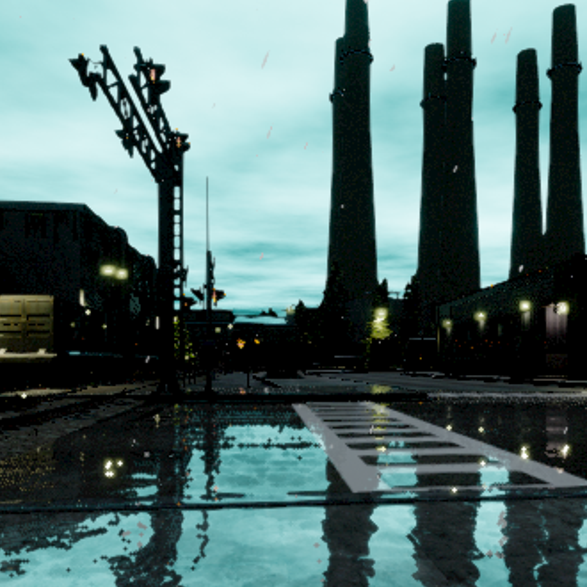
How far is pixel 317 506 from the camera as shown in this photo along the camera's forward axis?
4.28 metres

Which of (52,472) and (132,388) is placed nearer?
(52,472)

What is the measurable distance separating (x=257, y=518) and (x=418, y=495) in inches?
55.5

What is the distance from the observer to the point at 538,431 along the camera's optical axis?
11011 mm

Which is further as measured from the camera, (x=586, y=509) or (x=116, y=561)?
(x=586, y=509)

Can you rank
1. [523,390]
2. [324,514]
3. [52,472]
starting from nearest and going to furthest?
[324,514]
[52,472]
[523,390]

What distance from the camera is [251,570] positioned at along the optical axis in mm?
2936

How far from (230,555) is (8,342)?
2587 centimetres

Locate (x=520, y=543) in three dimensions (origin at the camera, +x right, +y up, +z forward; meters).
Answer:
(1.41, -1.57, 3.30)

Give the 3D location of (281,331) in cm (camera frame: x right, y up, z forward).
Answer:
(-75, -304, 4090)

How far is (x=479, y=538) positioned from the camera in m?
3.41

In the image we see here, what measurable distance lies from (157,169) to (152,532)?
19.5 meters

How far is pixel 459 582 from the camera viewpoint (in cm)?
270

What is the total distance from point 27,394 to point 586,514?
2070cm

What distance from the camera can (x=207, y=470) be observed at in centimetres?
719

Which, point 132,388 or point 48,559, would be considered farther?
point 132,388

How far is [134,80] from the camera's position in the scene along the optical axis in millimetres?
14377

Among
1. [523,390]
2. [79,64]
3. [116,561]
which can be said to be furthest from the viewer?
[523,390]

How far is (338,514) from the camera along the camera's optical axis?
13.2ft

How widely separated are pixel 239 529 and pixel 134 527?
2.38 ft

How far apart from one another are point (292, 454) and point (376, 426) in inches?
166

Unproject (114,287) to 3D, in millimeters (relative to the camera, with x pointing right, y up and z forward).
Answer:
(-20681, 136, 68333)

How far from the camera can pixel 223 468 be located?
24.0ft
